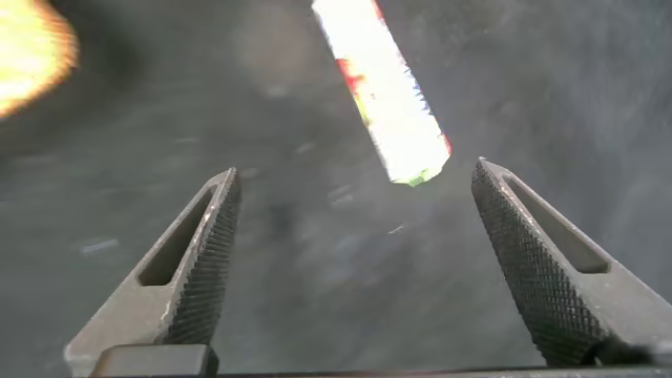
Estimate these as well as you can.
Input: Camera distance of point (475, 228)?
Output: 22.7 cm
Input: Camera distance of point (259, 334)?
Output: 16.9 cm
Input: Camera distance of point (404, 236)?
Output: 20.8 cm
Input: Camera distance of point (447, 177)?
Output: 22.8 cm
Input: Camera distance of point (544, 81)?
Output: 28.2 cm
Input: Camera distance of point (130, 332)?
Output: 6.9 cm
